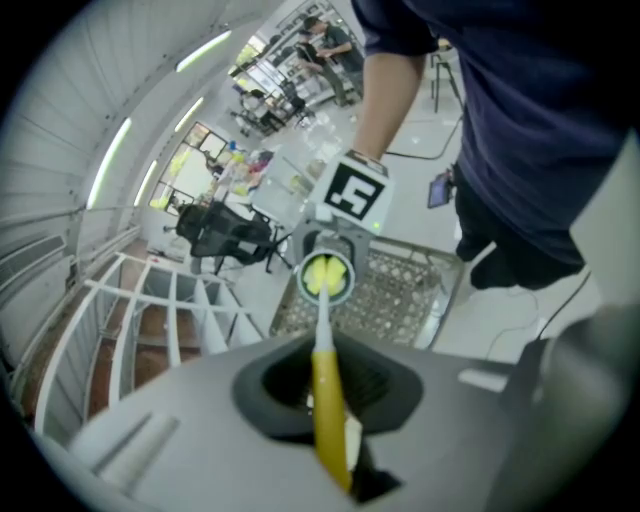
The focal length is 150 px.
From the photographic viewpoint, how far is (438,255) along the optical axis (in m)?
0.395

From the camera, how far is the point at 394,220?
120.1 cm

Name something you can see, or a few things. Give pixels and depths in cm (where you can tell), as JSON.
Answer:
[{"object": "cup", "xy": [300, 278], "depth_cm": 20.5}, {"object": "brush", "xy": [324, 336]}]

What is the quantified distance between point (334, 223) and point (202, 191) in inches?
235.76

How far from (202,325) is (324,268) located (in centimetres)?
214.9

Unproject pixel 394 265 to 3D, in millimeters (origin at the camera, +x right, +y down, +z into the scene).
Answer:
(236, 33, 459)

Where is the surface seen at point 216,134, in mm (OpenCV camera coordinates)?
(-3648, -4212, 3737)

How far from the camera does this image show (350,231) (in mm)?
203

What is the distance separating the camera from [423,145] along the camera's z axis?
1.234 metres

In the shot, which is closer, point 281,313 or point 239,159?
point 281,313

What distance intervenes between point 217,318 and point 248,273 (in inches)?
38.49

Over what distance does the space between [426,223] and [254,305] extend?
2152 mm

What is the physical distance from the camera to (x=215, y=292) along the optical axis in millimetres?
2315

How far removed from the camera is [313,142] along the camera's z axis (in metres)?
2.503

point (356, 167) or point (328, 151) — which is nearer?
point (356, 167)

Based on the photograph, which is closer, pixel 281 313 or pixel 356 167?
pixel 356 167

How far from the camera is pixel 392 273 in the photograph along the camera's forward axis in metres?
0.456

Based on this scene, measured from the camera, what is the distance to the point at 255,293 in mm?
1947
